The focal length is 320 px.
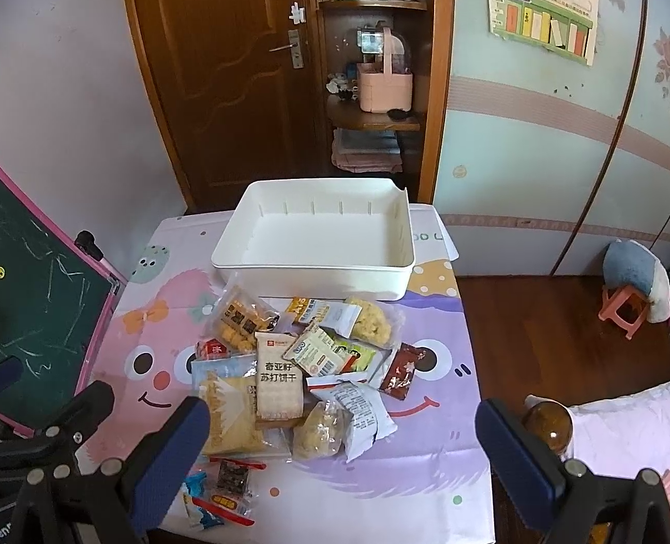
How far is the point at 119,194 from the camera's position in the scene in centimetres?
115.3

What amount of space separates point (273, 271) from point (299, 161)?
4.101 feet

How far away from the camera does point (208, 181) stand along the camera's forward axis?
5.490 ft

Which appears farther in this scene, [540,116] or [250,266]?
[540,116]

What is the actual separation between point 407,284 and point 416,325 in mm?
64

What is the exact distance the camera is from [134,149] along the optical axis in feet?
4.023

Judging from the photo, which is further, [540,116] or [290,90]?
[290,90]

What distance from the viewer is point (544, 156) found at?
89.7 centimetres

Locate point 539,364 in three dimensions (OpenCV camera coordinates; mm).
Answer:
(837, 358, 1056)

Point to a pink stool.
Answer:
(623,307)

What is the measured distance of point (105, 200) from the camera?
1.064 meters

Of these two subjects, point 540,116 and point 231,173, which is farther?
point 231,173

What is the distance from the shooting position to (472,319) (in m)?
1.229

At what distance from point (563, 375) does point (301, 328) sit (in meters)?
1.181

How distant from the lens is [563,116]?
2.512 feet

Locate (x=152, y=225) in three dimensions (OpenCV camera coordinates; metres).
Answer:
(-0.939, -0.261, 1.437)

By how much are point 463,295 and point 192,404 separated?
1369 millimetres

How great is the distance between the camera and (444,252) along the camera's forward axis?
57.2 cm
